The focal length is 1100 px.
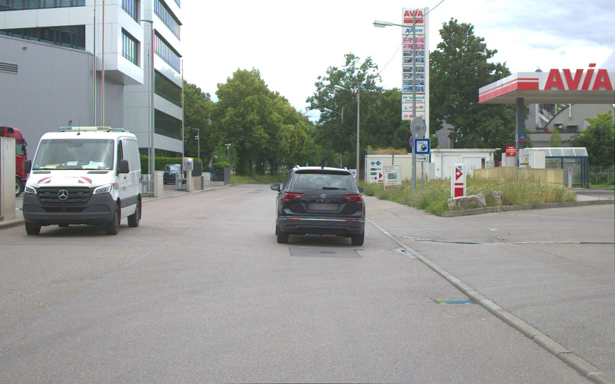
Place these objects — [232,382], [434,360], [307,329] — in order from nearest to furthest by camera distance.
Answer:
[232,382] → [434,360] → [307,329]

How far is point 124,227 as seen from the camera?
2438 centimetres

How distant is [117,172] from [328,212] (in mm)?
5353

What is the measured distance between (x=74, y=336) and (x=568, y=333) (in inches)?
186

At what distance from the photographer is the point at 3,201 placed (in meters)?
27.3

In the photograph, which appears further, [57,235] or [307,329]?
[57,235]

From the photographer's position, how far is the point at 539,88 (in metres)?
51.8

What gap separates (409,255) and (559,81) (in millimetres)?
31080

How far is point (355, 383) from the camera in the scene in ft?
26.7

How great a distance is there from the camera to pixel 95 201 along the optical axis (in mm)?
23769

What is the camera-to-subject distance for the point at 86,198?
23543mm

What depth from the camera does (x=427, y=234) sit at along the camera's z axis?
26037mm

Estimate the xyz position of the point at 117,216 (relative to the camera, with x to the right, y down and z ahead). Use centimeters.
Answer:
(-407, 61, 2376)

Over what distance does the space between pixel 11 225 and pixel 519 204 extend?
56.0 feet

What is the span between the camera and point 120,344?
9.59 metres

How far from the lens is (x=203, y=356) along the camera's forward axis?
9.09 m

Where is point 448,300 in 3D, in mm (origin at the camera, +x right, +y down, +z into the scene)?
(1830, 1418, 13986)

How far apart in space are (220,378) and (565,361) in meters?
3.11

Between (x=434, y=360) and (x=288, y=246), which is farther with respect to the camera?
(x=288, y=246)

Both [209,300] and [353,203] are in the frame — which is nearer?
[209,300]

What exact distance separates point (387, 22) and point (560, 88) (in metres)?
8.76

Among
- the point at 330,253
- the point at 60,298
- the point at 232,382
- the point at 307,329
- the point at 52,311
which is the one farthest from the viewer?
the point at 330,253

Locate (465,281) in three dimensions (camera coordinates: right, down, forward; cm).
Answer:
(228, 133, 1563)
